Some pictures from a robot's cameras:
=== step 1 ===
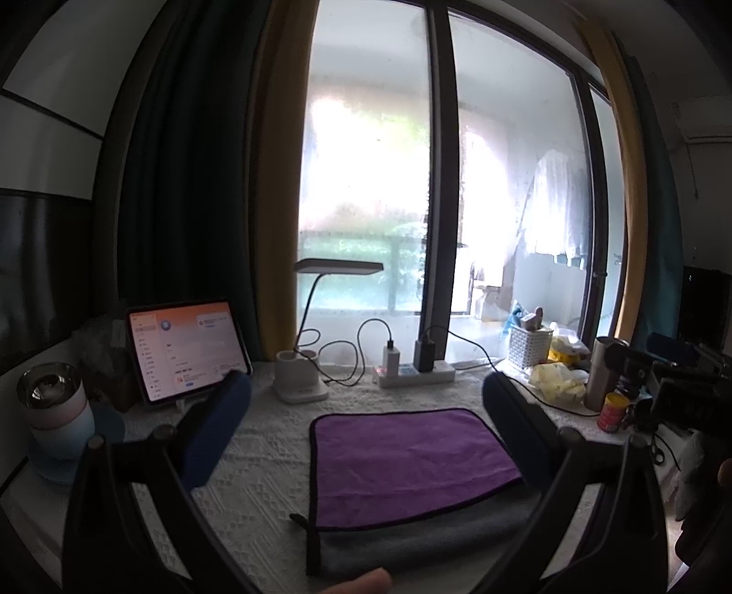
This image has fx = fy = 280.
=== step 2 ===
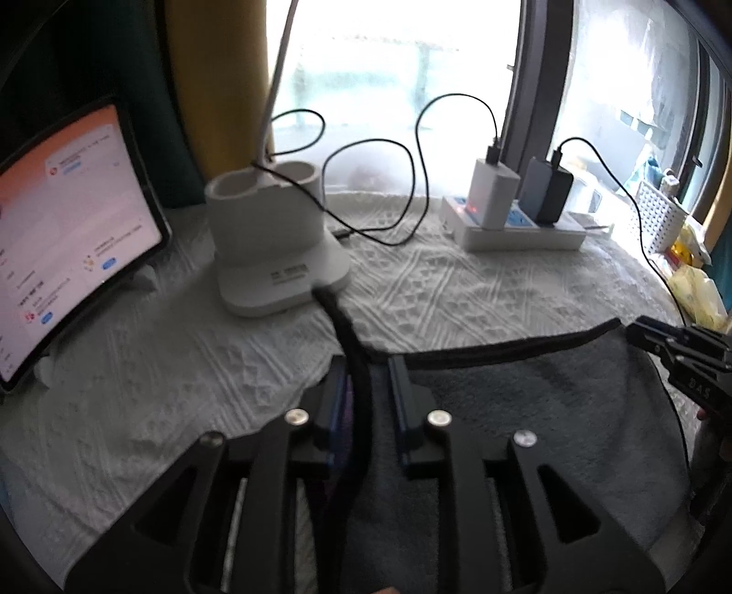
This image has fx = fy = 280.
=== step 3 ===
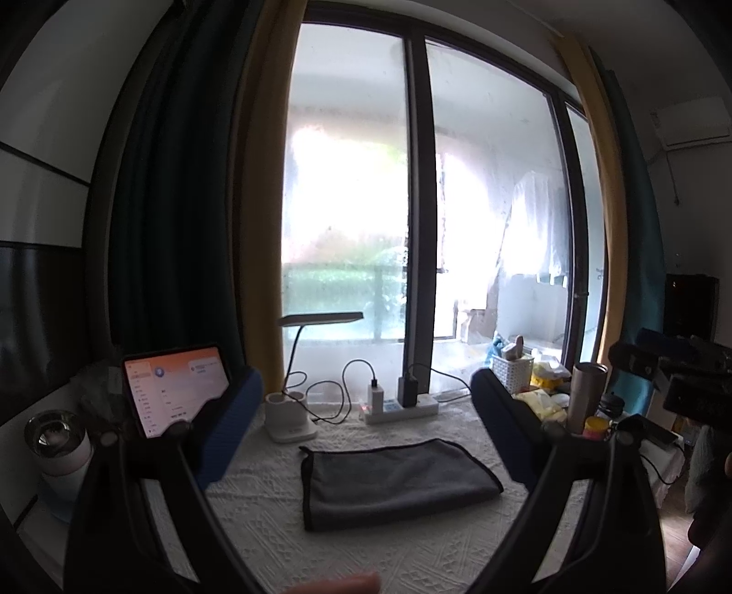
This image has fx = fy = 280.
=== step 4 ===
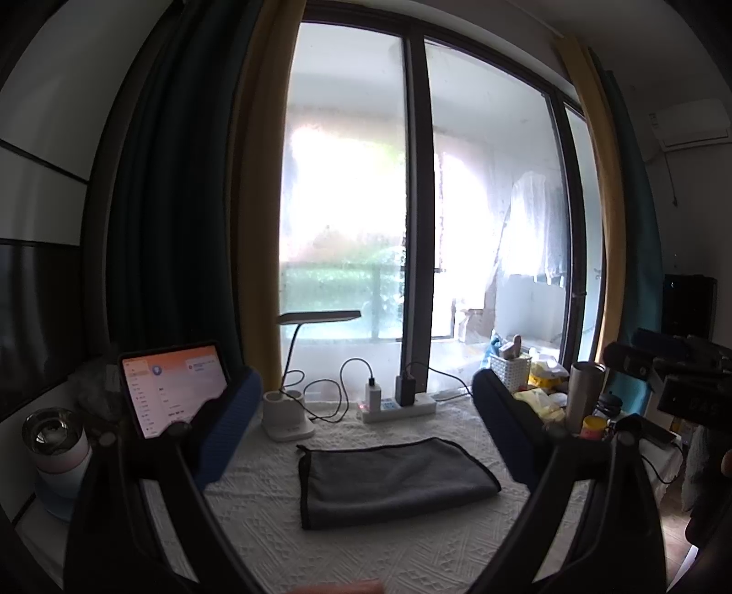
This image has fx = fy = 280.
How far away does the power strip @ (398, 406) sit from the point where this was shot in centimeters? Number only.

63.2

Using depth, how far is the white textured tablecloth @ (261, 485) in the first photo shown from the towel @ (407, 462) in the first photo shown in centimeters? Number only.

20.4

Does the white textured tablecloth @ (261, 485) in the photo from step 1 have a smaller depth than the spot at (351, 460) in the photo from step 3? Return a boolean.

true

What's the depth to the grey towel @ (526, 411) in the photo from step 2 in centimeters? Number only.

13.6

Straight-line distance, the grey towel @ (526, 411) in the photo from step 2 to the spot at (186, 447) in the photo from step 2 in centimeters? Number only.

19.6

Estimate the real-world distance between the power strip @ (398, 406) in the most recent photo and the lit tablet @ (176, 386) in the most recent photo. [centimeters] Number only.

49.8

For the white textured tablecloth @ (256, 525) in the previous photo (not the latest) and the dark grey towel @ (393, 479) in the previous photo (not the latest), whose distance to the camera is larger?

dark grey towel

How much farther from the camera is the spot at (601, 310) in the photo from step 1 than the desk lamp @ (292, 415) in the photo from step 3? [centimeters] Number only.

41.2

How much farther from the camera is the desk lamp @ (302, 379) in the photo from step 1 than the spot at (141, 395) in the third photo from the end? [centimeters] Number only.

41.3

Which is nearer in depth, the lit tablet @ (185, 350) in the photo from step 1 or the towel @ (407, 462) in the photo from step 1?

towel

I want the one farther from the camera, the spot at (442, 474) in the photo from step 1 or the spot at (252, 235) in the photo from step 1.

spot at (252, 235) in the photo from step 1

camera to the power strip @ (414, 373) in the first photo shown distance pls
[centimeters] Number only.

61.5

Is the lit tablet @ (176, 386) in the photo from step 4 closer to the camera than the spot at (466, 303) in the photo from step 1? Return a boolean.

true

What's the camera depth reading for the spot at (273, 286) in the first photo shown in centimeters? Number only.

59.0

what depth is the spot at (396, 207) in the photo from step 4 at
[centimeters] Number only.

81.5

